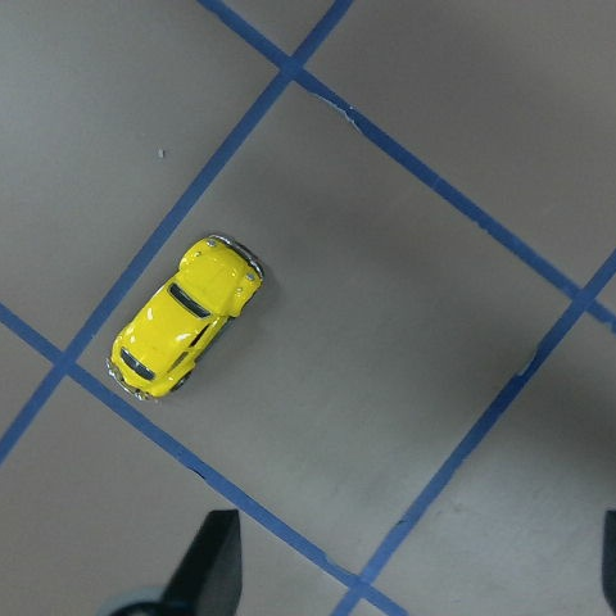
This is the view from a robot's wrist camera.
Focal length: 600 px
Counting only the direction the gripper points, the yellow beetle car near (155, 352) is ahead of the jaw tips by nineteen centimetres.
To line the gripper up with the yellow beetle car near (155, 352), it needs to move fourteen centimetres to the left.
